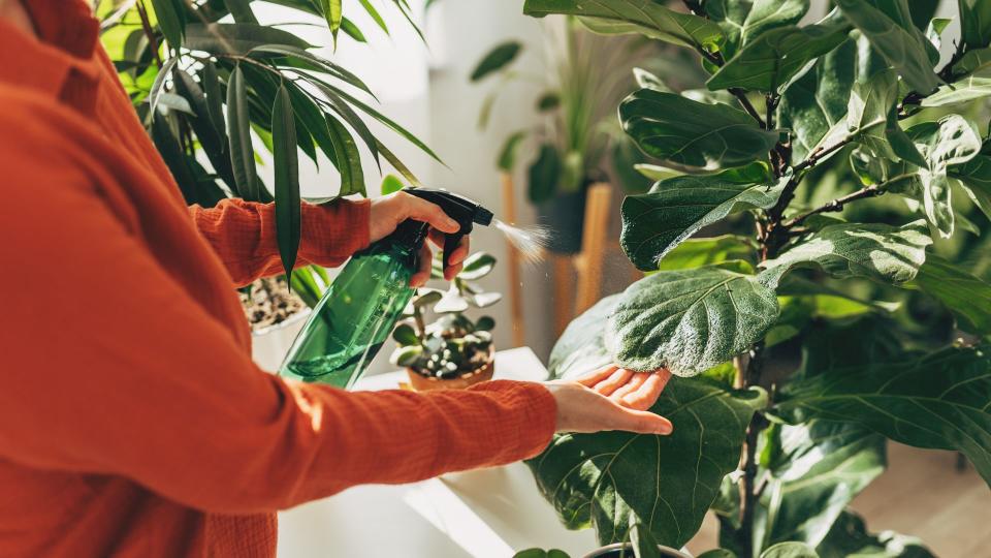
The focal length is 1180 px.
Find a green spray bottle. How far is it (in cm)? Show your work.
Position in the image: (372, 298)
Endpoints: (299, 378), (460, 196)
Size in the image = sqrt((460 - 299)^2 + (378 - 196)^2) = 243 px
Physical size ≈ 25.9 cm
Depth = focal length * physical size / size in the image = 1180 * 25.9 / 243 = 125.8 cm
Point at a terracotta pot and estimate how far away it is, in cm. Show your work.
Position in the image: (453, 382)
Endpoints: (410, 385), (494, 370)
Size in the image = sqrt((494 - 410)^2 + (385 - 370)^2) = 85 px
Physical size ≈ 10.8 cm
Depth = focal length * physical size / size in the image = 1180 * 10.8 / 85 = 149.9 cm
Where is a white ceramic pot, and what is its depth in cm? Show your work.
Position in the image: (277, 341)
Endpoints: (255, 363), (308, 308)
Size in the image = sqrt((308 - 255)^2 + (363 - 308)^2) = 76 px
Physical size ≈ 10.4 cm
Depth = focal length * physical size / size in the image = 1180 * 10.4 / 76 = 161.5 cm
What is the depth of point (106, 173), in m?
0.874
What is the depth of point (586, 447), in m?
1.238
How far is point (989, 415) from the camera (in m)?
1.252
